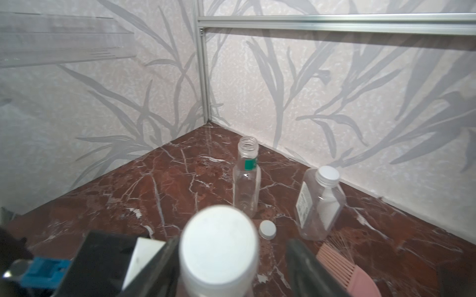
### Forward gap along the gripper's pointing direction between gripper tips and the squarer bottle at 319,203?
Around 0.182 metres.

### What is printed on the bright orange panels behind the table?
The panels are pale white or grey rather than orange, and they have a leaf pattern.

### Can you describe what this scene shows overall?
Two clear bottles and a small white disc sit on a dark reddish-brown marbled surface, with pale leaf-patterned panels behind them. A blurry white round object and dark gripper parts are close to the camera. A reddish ribbed object is partly visible at the lower right.

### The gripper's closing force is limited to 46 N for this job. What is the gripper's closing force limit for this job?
The closing force limit is 46 N.

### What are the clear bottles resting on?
A reddish-brown marbled surface

### Figure out whether the squarer bottle at 319,203 lies left or right of the hand.
Right.

